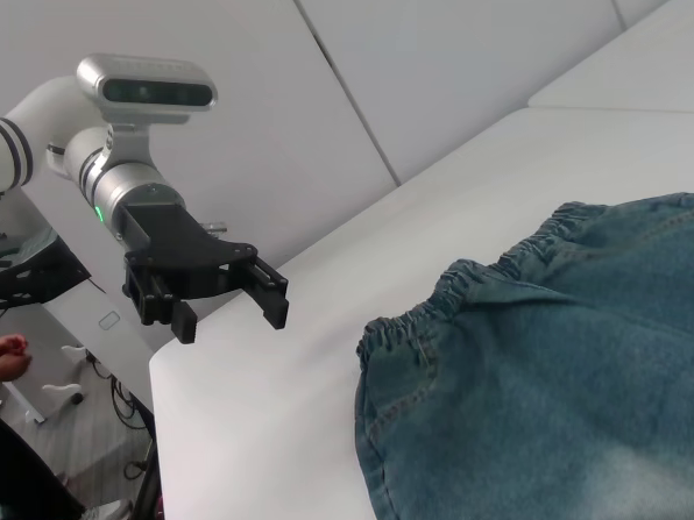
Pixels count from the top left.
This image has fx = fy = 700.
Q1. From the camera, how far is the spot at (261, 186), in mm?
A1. 923

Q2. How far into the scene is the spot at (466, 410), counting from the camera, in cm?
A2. 46.0

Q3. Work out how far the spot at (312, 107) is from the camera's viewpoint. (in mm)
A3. 912

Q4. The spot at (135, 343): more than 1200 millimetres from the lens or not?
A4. Yes

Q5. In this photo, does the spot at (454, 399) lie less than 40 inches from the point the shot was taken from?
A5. Yes

